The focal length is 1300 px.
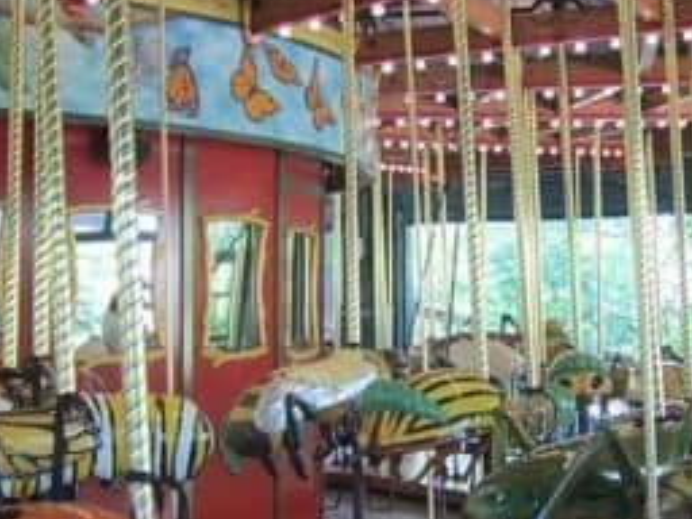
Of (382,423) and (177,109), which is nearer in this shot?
(382,423)

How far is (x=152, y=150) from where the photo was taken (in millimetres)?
7174

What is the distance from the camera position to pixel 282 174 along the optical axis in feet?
26.3

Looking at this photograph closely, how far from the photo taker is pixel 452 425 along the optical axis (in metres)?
4.69

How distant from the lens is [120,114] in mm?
2648

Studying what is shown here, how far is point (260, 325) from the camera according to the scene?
7825mm

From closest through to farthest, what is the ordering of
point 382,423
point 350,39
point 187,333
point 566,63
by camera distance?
point 382,423, point 350,39, point 187,333, point 566,63

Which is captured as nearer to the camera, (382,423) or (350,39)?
(382,423)

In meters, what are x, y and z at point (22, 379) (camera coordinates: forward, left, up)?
(3.96, 0.98, -0.36)

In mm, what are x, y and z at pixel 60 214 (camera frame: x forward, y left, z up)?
(3102, 675, 105)

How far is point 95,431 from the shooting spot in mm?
3513

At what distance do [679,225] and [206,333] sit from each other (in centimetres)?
283

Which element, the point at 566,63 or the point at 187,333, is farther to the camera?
the point at 566,63

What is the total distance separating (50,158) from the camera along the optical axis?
9.96 ft

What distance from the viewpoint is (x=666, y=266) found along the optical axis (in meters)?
20.7

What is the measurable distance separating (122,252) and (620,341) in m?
20.5

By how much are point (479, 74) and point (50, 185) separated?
763 cm

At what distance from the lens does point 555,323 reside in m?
11.7

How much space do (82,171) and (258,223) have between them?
123 cm

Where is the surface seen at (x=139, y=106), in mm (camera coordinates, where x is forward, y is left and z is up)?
(7011, 1106, 817)

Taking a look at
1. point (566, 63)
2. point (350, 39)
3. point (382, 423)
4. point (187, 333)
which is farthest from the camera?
point (566, 63)

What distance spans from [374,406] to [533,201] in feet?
5.87

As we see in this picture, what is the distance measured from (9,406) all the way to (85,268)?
11.0ft
